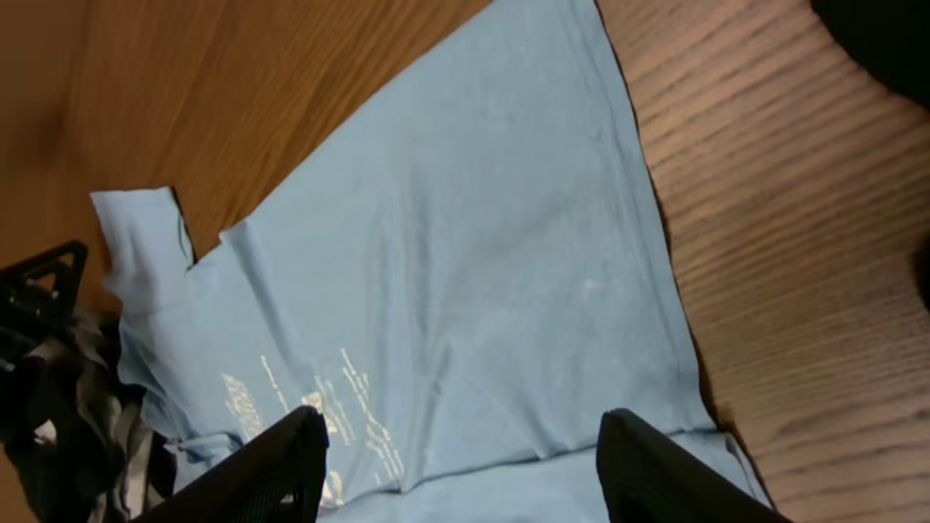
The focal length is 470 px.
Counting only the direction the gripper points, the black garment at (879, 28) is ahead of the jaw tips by 9.7 centimetres.
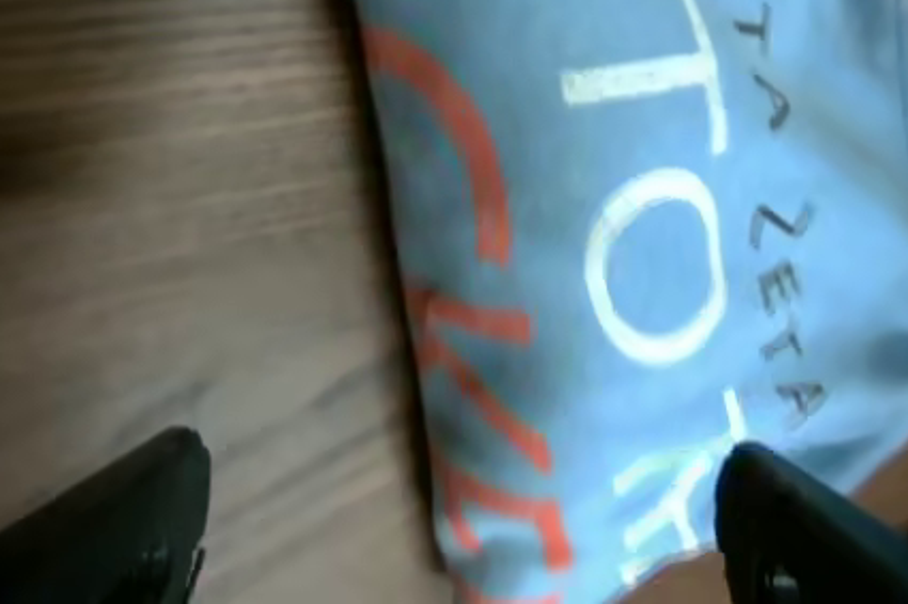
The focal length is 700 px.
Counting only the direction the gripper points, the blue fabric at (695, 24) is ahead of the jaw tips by 6.3 centimetres.
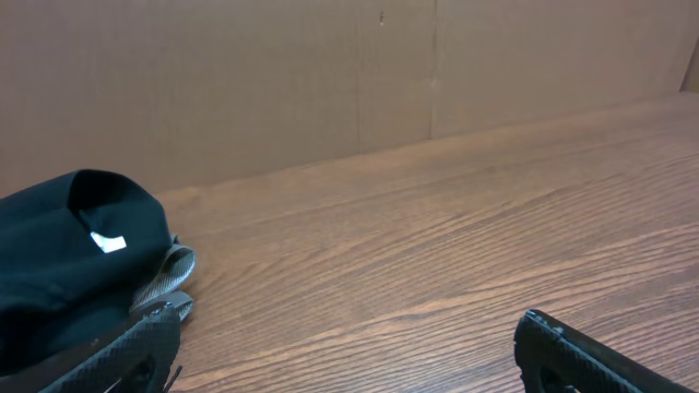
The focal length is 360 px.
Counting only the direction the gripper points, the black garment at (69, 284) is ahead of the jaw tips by 10.3 centimetres.
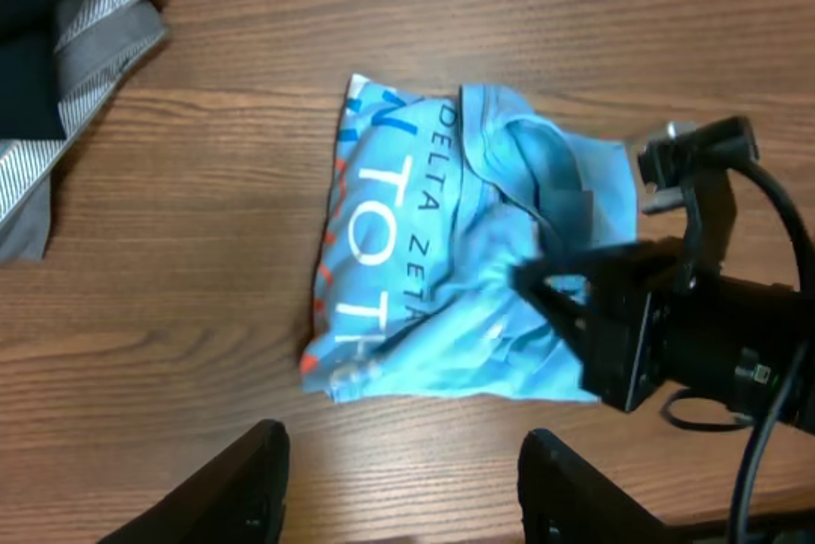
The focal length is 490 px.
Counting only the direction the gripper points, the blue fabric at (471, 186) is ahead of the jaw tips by 24.1 centimetres.
